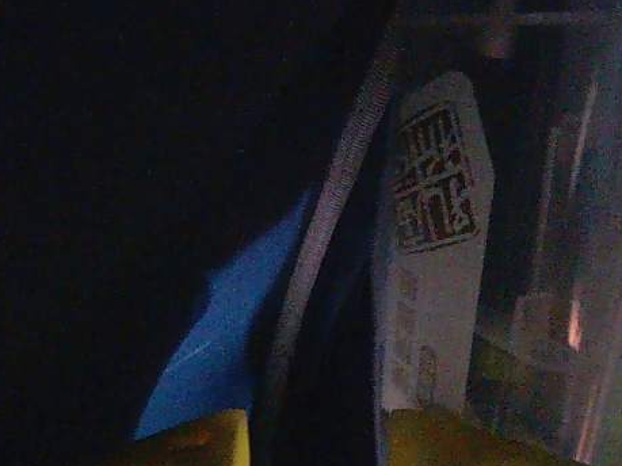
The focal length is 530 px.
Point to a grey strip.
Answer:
[343,180]

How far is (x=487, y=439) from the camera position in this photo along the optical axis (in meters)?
0.08

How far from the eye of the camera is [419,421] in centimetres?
8.2

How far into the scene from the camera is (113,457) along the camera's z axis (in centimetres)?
7.2

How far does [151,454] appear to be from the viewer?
0.240ft

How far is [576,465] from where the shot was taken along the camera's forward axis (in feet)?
0.22

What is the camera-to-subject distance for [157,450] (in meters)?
0.07

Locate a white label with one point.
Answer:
(438, 235)
